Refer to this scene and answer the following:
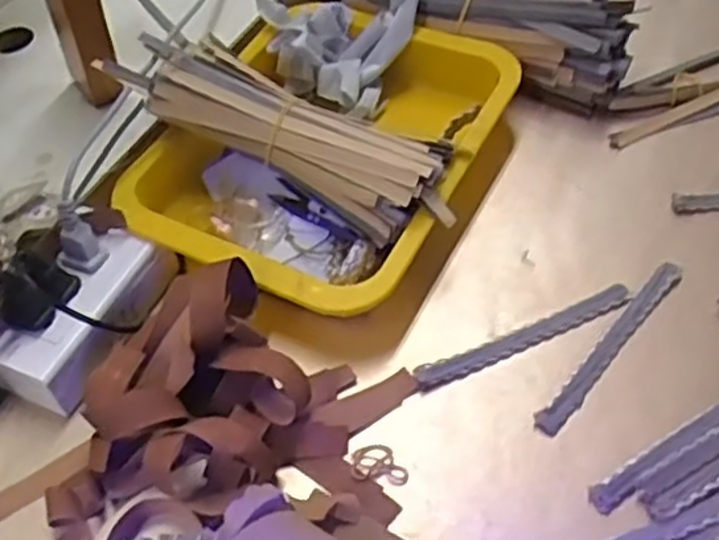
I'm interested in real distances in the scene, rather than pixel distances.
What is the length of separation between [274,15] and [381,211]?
21.7 centimetres

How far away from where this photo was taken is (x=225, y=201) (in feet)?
1.75

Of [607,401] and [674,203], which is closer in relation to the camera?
[607,401]

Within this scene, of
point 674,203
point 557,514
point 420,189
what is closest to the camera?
point 557,514

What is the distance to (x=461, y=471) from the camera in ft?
1.42

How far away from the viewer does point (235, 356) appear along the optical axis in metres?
0.43

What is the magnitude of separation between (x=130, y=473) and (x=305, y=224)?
193 mm

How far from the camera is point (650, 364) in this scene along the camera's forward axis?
0.47 meters

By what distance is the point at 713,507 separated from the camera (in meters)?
0.41

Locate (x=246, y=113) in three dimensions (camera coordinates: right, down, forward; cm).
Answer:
(-7.1, -9.8, 51.1)

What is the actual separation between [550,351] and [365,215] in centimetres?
13.2

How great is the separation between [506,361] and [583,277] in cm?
7.9

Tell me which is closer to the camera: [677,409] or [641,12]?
[677,409]

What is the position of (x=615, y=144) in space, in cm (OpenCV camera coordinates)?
(17.6, -8.6, 57.3)

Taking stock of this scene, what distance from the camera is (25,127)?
573 mm

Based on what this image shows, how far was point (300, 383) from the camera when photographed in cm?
43.4

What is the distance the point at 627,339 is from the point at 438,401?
115 millimetres

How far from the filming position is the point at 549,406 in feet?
1.47

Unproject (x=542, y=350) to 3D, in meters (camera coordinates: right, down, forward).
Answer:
(0.104, 0.046, 0.473)

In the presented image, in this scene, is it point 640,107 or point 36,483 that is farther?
point 640,107

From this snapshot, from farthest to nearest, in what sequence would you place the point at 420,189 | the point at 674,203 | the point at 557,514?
the point at 674,203, the point at 420,189, the point at 557,514

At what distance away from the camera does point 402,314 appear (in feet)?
1.63

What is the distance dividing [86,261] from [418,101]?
10.73 inches
